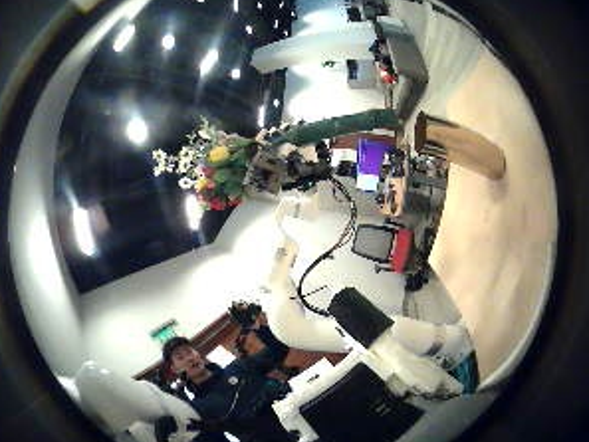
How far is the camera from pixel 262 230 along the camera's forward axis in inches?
105.90

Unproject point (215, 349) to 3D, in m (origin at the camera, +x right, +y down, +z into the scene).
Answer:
(-0.739, 1.251, 1.026)

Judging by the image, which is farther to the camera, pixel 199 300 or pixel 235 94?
pixel 235 94

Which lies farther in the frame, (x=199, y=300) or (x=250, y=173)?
(x=199, y=300)

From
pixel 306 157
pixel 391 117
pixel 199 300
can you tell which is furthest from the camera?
pixel 199 300

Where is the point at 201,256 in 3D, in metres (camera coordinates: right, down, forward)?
(-1.658, 0.642, 2.345)

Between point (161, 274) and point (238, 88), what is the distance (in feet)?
13.021

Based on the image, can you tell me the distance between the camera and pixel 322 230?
7.830 feet

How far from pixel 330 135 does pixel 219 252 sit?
2827 millimetres

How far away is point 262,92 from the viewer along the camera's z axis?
3.094 metres

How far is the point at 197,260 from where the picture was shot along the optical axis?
2.209m

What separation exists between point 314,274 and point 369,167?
1.615 metres

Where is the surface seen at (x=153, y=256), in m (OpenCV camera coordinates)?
(-2.263, 0.581, 1.768)

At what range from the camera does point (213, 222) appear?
286.7 cm

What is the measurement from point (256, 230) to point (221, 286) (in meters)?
1.210

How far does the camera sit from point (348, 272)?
6.523 ft

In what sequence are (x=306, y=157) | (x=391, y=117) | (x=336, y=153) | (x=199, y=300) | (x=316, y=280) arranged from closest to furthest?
1. (x=391, y=117)
2. (x=306, y=157)
3. (x=199, y=300)
4. (x=316, y=280)
5. (x=336, y=153)

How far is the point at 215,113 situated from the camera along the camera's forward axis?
2254 millimetres

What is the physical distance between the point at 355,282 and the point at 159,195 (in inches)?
124.13

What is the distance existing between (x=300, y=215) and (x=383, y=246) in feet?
5.020

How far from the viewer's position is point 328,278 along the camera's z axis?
1.991 meters

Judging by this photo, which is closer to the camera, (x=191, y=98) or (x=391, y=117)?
(x=391, y=117)

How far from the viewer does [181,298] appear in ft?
4.610
